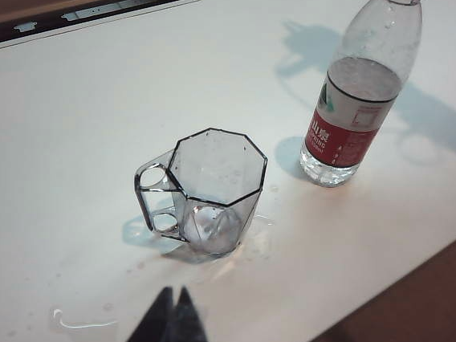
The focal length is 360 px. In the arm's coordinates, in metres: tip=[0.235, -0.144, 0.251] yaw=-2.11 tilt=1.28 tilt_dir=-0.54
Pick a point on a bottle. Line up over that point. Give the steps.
Bottle: pixel (368, 71)
Where the gripper would land: below the picture
Gap right in the picture ~ 0.137 m
Gap up in the picture ~ 0.225 m
Picture right, in the arm's axes = (cos(yaw), sin(yaw)) = (cos(-2.11), sin(-2.11)) = (-0.513, -0.858)
Picture up, in the arm's axes = (-sin(yaw), cos(yaw)) = (0.858, -0.513)
Move = gap right * picture right + gap up * picture up = 0.137 * (-0.513, -0.858) + 0.225 * (0.858, -0.513) = (0.123, -0.233) m
Target = tip + move = (0.235, -0.144) + (0.123, -0.233) = (0.358, -0.377) m
Distance to move = sqrt(0.123**2 + (-0.233)**2) = 0.263 m
Lined up before the move (within 0.02 m)? 0.263 >= 0.02, so no
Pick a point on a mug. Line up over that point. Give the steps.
Mug: pixel (212, 175)
Where the gripper would land: below the picture
Gap right in the picture ~ 0.009 m
Gap up in the picture ~ 0.192 m
Picture right, in the arm's axes = (cos(yaw), sin(yaw)) = (cos(-2.11), sin(-2.11)) = (-0.513, -0.858)
Picture up, in the arm's axes = (-sin(yaw), cos(yaw)) = (0.858, -0.513)
Move = gap right * picture right + gap up * picture up = 0.009 * (-0.513, -0.858) + 0.192 * (0.858, -0.513) = (0.160, -0.106) m
Target = tip + move = (0.235, -0.144) + (0.160, -0.106) = (0.395, -0.250) m
Distance to move = sqrt(0.160**2 + (-0.106)**2) = 0.192 m
Lined up before the move (within 0.02 m)? 0.192 >= 0.02, so no
